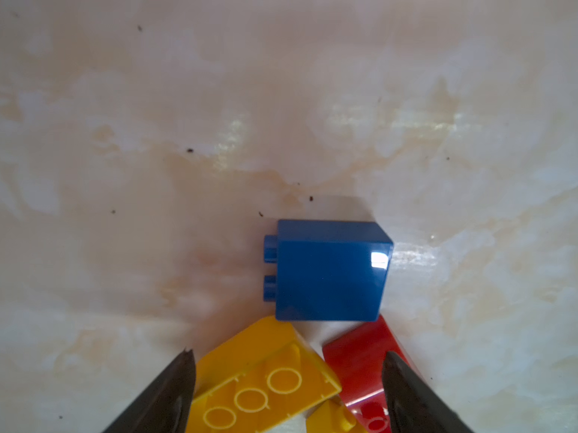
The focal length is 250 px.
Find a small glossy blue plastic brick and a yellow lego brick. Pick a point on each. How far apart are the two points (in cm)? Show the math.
Small glossy blue plastic brick: pixel (332, 258), depth ~ 8.4 cm
Yellow lego brick: pixel (264, 378), depth ~ 9.6 cm
Difference in the image plane ~ 5.1 cm
Depth difference = 9.6 - 8.4 = 1.2 cm
Straight-line distance = sqrt(difference in the image plane**2 + depth difference**2) = sqrt(5.1**2 + 1.2**2) = 5.2 cm
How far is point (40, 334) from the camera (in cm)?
11.0
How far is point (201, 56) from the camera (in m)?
0.07
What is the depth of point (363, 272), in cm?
8.6
